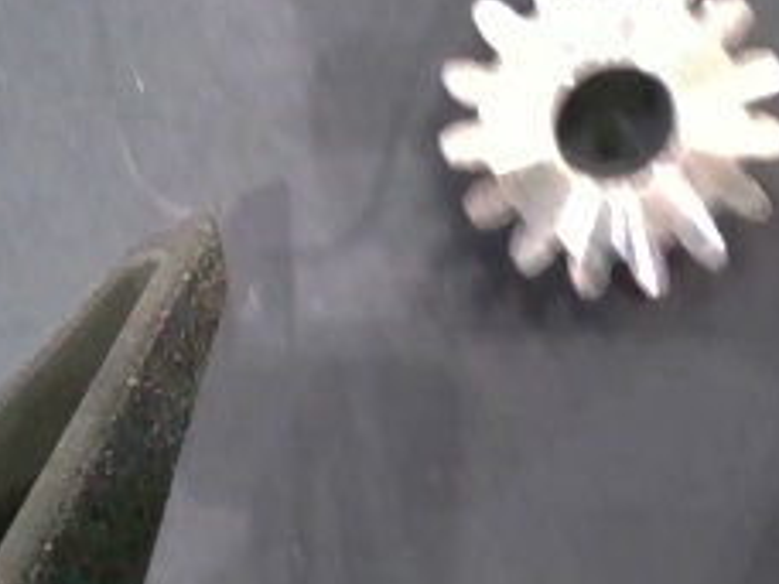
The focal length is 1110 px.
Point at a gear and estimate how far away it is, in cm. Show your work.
Position in the image: (613, 131)
Edge pixels: (499, 1), (716, 219)
Apparent size = √((716 − 499)² + (219 − 1)²) = 308 px
Real size ≈ 3.7 cm
Distance from the camera = focal length × real size ÷ apparent size = 1110 × 3.7 ÷ 308 = 13.3 cm
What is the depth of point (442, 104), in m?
0.16
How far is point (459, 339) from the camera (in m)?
0.17
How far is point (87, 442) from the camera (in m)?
0.09
